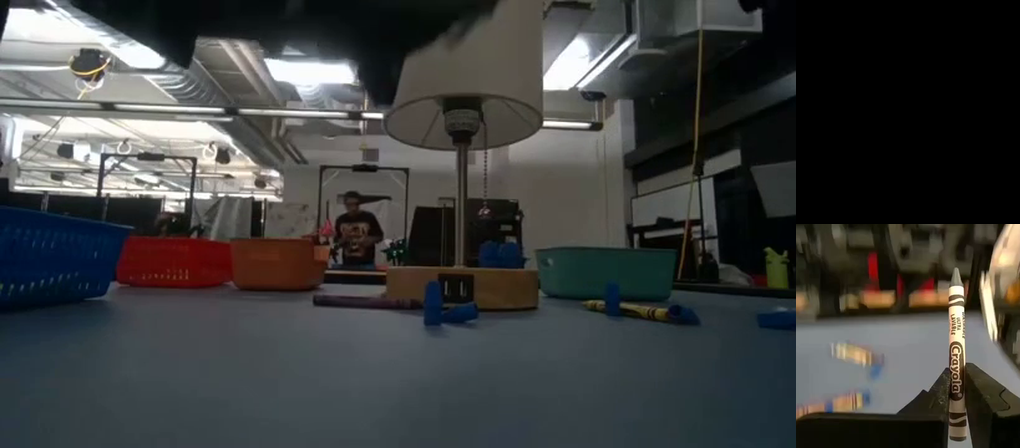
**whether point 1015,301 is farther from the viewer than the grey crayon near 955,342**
Yes.

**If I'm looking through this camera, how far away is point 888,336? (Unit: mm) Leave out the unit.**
446

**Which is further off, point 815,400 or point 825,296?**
point 825,296

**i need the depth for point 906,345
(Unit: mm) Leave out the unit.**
417

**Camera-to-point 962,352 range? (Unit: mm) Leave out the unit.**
99

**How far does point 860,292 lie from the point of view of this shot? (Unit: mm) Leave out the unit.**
541

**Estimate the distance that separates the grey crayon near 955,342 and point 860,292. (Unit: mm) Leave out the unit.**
478

